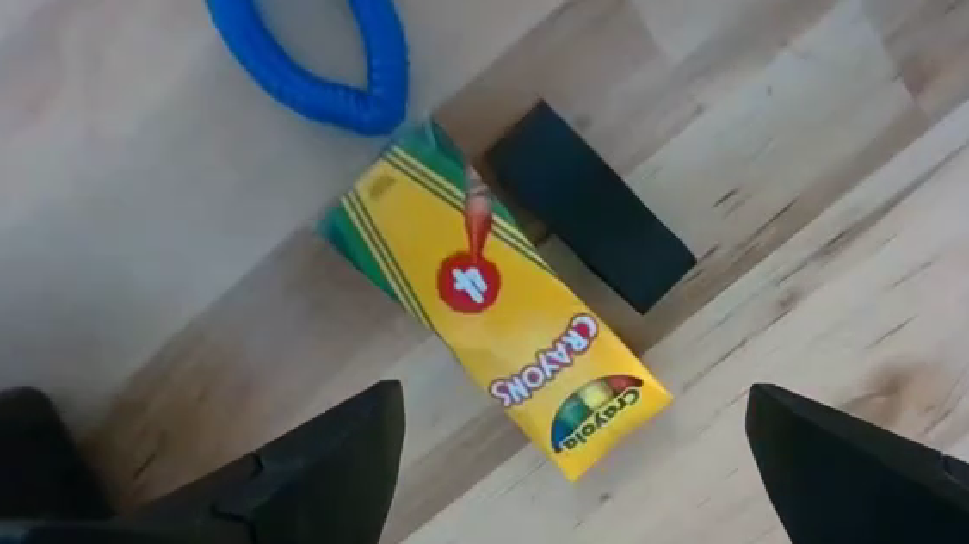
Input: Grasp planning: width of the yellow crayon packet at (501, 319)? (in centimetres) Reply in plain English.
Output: In reality, the yellow crayon packet at (501, 319) is 3.2 centimetres wide.
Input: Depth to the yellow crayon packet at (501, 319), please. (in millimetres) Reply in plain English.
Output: The yellow crayon packet at (501, 319) is at a depth of 137 millimetres.
